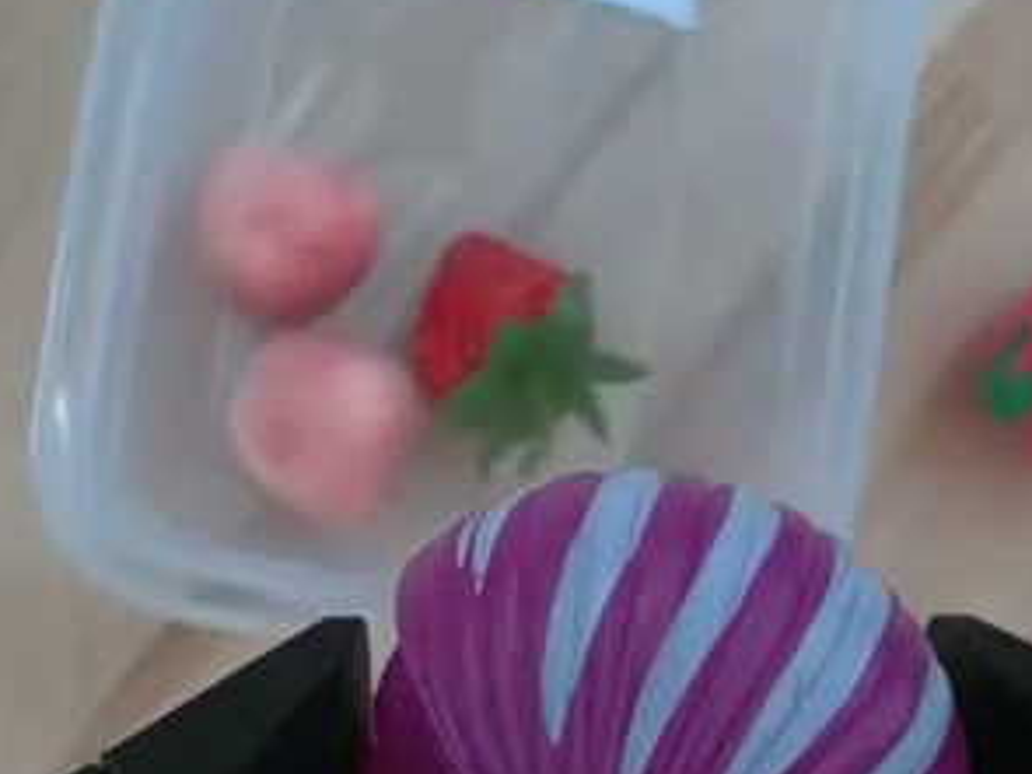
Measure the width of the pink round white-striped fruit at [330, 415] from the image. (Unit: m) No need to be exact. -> 0.03
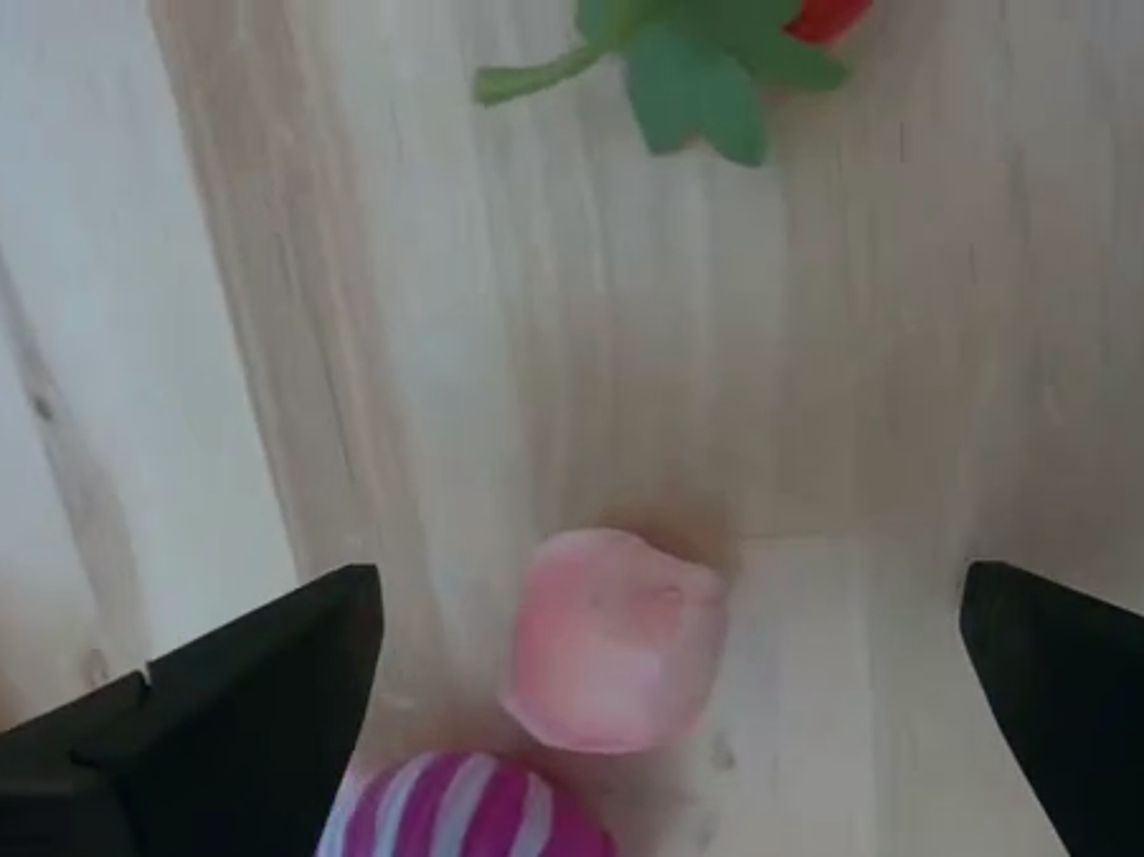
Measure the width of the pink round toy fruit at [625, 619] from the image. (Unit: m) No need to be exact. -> 0.03
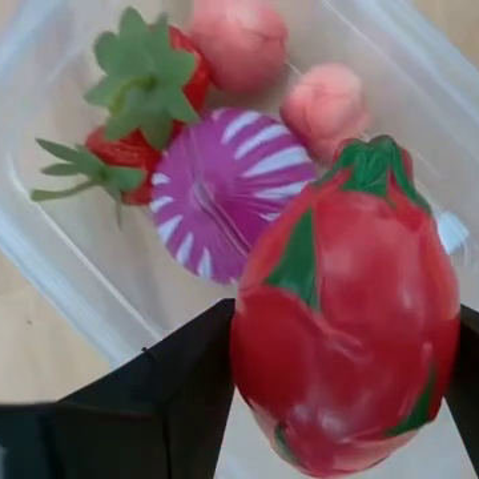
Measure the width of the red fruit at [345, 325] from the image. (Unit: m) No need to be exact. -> 0.04
